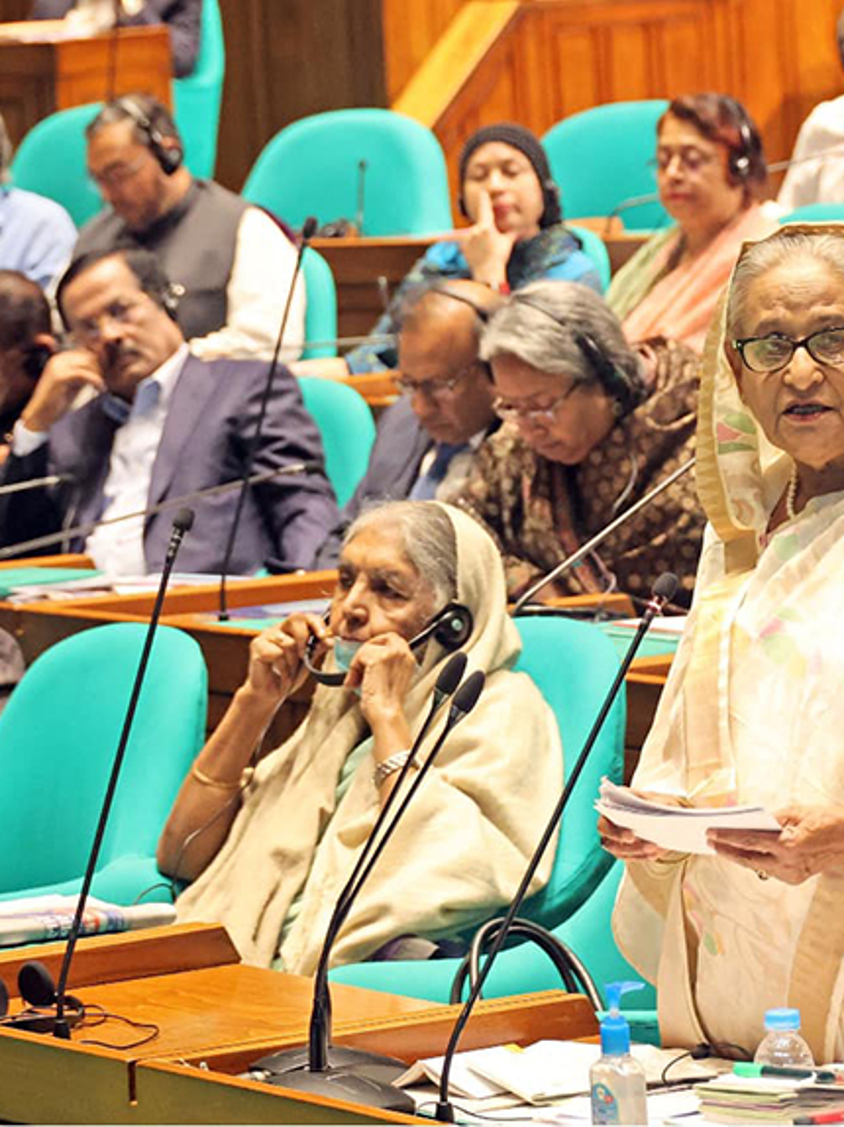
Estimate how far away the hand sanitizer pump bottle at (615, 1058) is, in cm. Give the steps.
Endpoints: (612, 983), (621, 1126)
Real size ≈ 10.8 cm
Apparent size = √((621 - 612)² + (1126 - 983)²) = 143 px
Focal length ≈ 6110 px
Distance from the camera = focal length × real size / apparent size = 6110 × 10.8 / 143 = 461.5 cm
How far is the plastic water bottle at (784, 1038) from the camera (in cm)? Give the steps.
Endpoints: (784, 1007), (784, 1069)
Real size ≈ 4.9 cm
Apparent size = 1069 - 1007 = 62 px
Distance from the camera = focal length × real size / apparent size = 6110 × 4.9 / 62 = 482.9 cm
